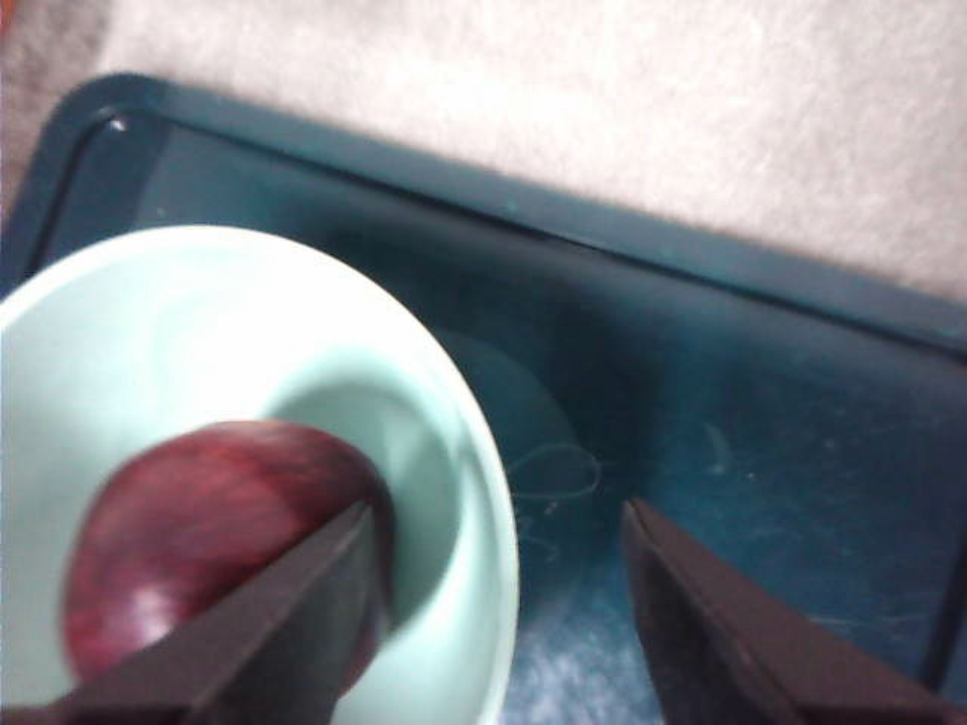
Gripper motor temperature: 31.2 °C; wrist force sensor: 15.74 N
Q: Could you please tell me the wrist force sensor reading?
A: 15.74 N
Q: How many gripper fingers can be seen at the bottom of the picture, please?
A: Two fingers
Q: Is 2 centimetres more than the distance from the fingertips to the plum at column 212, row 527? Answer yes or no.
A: no
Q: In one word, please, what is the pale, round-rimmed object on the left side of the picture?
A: Bowl
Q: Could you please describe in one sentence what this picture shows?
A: A gripper's two dark fingers reach over a dark blue tray, with one finger in a pale bowl that holds a shiny dark red, plum-like object, and a light grey fabric-like surface lies beyond the tray.
